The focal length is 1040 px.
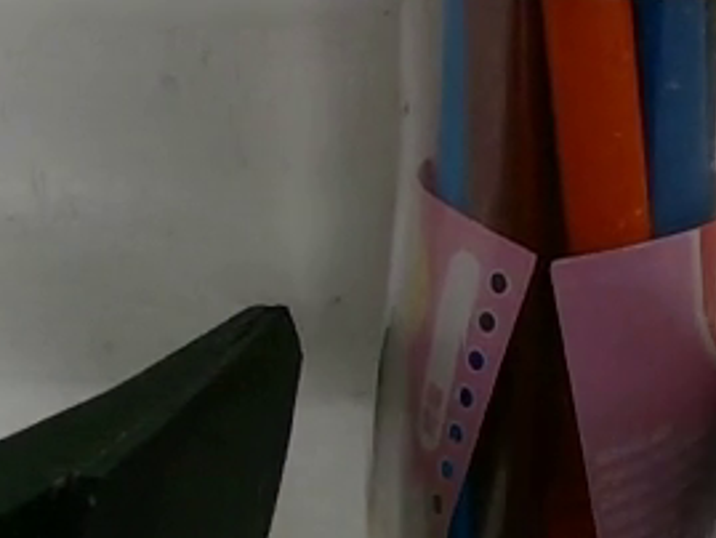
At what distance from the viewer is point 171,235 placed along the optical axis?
0.157 meters

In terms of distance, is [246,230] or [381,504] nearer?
[381,504]

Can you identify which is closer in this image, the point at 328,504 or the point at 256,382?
the point at 256,382

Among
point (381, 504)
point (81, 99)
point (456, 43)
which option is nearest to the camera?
point (456, 43)

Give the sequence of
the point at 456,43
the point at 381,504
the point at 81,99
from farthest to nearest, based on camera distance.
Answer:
the point at 81,99 > the point at 381,504 > the point at 456,43

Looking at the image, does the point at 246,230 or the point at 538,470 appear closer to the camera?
the point at 538,470

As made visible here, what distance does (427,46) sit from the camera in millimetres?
108

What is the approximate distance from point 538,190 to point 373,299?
5.7 centimetres

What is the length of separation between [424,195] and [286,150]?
41 mm

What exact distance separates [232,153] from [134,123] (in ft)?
0.046

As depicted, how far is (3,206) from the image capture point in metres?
0.160

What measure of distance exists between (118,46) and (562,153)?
7.3 cm

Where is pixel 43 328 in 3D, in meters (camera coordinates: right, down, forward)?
(-0.046, 0.009, 0.167)

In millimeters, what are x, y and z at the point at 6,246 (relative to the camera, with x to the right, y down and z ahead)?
(-50, -4, 163)

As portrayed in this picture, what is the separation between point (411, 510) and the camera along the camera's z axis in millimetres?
124

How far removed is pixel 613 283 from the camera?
10.3 cm

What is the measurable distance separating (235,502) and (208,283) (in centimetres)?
4.1

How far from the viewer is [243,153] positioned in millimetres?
151

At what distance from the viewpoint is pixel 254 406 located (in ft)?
0.440

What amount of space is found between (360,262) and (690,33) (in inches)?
2.70

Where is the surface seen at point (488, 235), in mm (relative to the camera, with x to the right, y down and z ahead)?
(13, -3, 106)

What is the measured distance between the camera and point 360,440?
6.49 inches

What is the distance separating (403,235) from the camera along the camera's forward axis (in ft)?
0.394
